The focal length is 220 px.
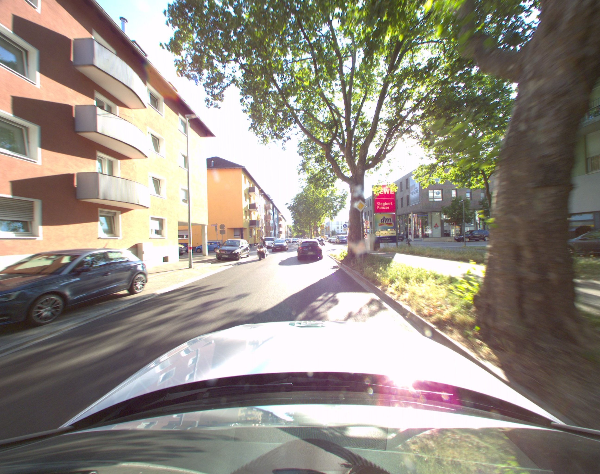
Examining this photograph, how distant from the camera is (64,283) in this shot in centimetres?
488

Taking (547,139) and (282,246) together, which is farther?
(282,246)

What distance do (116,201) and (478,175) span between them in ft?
80.3

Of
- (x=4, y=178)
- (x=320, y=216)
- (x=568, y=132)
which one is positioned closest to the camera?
(x=568, y=132)

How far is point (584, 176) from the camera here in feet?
53.5

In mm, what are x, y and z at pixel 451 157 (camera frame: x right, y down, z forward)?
(2088, -1103, 3195)

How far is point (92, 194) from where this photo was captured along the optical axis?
9244mm

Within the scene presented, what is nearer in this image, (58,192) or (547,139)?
(547,139)

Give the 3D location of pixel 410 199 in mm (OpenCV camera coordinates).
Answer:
(20074, -6653, 42194)

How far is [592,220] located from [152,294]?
26929 mm

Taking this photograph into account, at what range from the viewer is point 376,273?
744cm

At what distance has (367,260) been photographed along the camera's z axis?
35.2ft

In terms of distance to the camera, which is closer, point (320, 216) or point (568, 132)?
point (568, 132)

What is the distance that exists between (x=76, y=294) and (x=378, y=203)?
20.3 metres

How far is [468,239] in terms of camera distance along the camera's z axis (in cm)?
3183

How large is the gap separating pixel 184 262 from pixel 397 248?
615 inches

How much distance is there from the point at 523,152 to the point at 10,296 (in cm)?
832

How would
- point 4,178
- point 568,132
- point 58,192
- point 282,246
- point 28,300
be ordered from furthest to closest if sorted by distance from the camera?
point 282,246 > point 58,192 > point 4,178 > point 28,300 > point 568,132

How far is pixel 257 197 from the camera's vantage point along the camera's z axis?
46066 mm

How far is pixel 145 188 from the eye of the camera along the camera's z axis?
1190 cm

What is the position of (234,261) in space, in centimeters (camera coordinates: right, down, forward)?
(-511, 187, 1643)

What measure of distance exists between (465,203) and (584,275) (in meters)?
33.9

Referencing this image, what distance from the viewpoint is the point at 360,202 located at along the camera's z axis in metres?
10.2
